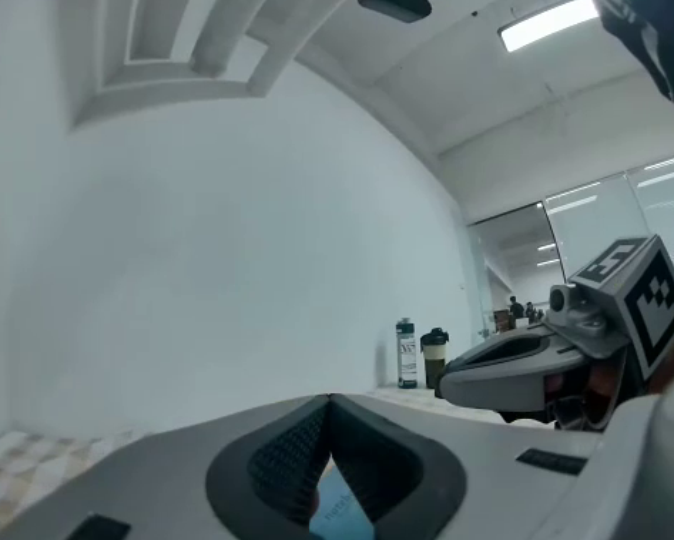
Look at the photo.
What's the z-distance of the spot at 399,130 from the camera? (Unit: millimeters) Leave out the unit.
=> 2064
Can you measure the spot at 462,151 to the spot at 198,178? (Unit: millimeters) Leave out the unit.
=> 3248
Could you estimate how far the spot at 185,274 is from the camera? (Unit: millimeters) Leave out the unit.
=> 427
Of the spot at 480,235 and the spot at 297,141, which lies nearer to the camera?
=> spot at 297,141
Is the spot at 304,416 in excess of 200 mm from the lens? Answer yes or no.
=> no
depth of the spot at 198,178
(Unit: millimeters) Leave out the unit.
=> 496
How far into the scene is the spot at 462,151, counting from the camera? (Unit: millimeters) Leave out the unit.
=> 2546
